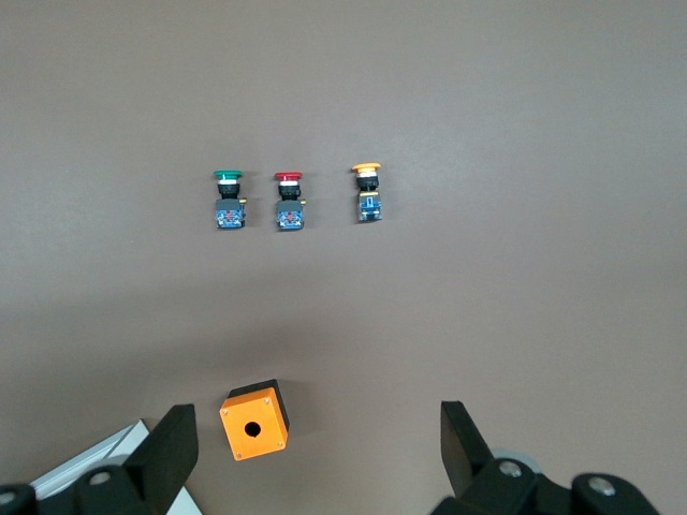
Q1. the orange box, width
A1. 0.083 m

Q2. what depth is the orange box at
A2. 0.560 m

